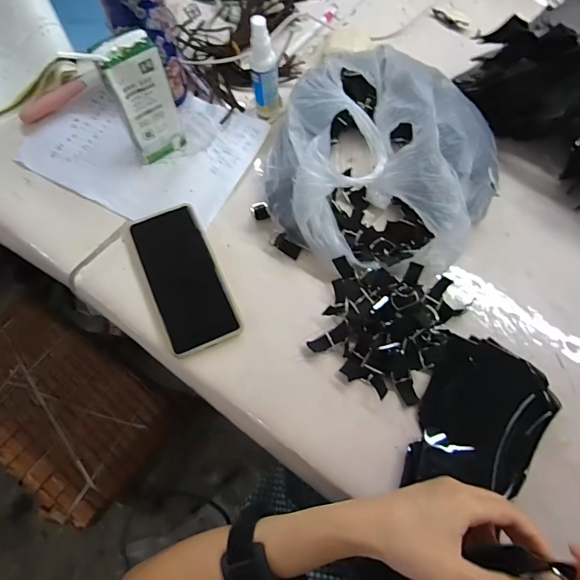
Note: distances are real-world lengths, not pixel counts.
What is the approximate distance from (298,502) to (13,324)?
0.518 m

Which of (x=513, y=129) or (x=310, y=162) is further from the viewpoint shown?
(x=513, y=129)

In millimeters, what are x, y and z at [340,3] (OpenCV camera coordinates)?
(73, -413, 596)

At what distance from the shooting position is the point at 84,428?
59.7cm

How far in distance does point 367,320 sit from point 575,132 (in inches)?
12.18

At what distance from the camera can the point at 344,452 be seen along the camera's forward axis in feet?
1.255

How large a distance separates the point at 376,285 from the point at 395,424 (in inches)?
5.37

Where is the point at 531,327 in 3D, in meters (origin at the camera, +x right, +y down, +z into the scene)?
(0.253, 0.039, 0.431)

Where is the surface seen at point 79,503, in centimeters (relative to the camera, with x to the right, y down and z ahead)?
(-29.1, 29.5, 56.7)

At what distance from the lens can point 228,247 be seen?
458mm

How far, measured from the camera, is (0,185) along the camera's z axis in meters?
0.482

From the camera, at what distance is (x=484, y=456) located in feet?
1.184

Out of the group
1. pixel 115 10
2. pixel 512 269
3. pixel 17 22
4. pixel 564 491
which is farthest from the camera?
pixel 17 22

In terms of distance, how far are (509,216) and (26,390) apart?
2.290 ft

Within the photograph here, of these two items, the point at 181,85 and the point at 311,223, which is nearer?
the point at 311,223

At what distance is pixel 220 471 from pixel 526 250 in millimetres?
837

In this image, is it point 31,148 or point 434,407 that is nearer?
point 434,407

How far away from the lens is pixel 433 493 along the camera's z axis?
275 mm

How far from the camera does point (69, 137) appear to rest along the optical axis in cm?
50.4

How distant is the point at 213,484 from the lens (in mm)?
983

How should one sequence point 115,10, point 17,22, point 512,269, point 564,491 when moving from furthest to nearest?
point 17,22
point 512,269
point 115,10
point 564,491

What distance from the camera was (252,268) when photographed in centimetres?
44.8

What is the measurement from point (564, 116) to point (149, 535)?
1081 millimetres
